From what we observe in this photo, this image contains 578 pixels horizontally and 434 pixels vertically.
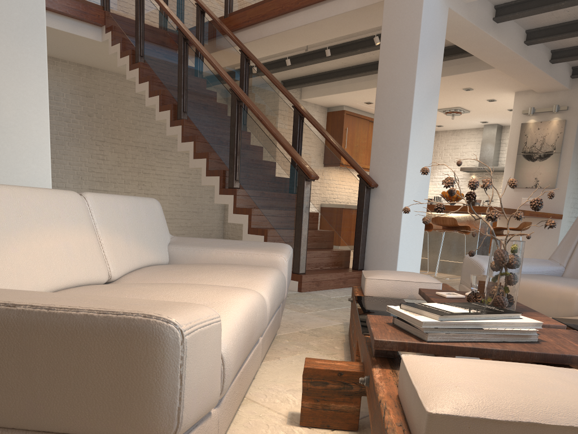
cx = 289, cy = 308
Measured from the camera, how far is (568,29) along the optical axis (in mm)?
5695

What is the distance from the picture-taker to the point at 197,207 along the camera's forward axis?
393 inches

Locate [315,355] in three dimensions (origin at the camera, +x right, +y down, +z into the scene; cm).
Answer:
(14, 24, 254)

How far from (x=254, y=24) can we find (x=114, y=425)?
6.64 m

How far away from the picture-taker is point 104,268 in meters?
2.04

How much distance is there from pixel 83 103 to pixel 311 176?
5677 mm

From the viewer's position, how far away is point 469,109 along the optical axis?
9318mm

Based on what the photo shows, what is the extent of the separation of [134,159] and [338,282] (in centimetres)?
572

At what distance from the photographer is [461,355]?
136cm

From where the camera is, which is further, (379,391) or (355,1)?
(355,1)

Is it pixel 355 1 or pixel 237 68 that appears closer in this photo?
pixel 355 1

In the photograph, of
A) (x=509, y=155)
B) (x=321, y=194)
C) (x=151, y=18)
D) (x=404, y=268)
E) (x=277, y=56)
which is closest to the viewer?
(x=404, y=268)

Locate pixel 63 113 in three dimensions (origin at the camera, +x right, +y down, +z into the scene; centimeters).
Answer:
(-363, -313, 791)

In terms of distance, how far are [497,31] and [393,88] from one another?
1793 mm

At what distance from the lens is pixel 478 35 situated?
544 cm

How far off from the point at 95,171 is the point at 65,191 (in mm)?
7222

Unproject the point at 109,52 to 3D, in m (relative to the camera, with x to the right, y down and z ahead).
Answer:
(-2.44, -3.47, 6.67)

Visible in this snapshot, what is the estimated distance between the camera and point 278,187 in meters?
4.67

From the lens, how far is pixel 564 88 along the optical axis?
23.9ft

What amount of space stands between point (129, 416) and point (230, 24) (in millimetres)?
6967

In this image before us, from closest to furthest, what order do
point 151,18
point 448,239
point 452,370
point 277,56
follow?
point 452,370 → point 151,18 → point 448,239 → point 277,56

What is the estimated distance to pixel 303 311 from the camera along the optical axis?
12.0 feet

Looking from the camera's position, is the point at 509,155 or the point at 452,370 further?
the point at 509,155
